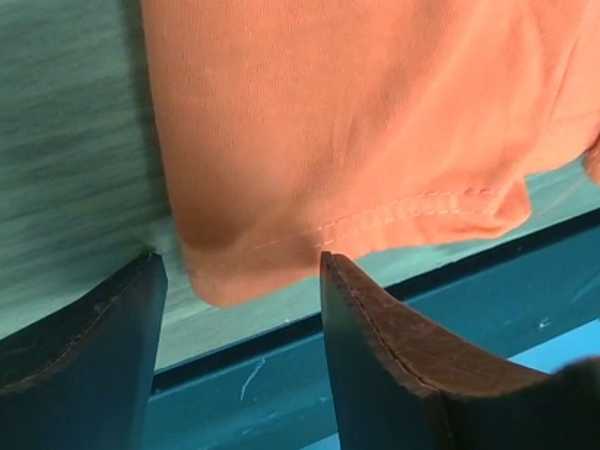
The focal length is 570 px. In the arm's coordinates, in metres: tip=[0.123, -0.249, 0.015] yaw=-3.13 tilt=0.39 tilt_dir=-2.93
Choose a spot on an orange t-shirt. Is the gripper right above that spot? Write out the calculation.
Orange t-shirt: at (405, 34)
Going straight down, the gripper lands at: (237, 258)
Gap right in the image ~ 0.041 m
Gap up in the image ~ 0.057 m
Image right, in the arm's axes = (cos(yaw), sin(yaw)) = (cos(-3.13), sin(-3.13)) = (-1.000, -0.012)
Image up, in the arm's axes = (-sin(yaw), cos(yaw)) = (0.012, -1.000)
Move = gap right * image right + gap up * image up = 0.041 * (-1.000, -0.012) + 0.057 * (0.012, -1.000) = (-0.040, -0.057) m
Goal = tip + move = (0.123, -0.249) + (-0.040, -0.057) = (0.083, -0.306) m
Distance to move = sqrt((-0.040)**2 + (-0.057)**2) = 0.070 m
Lined up (within 0.02 m)? 0.070 >= 0.02, so no
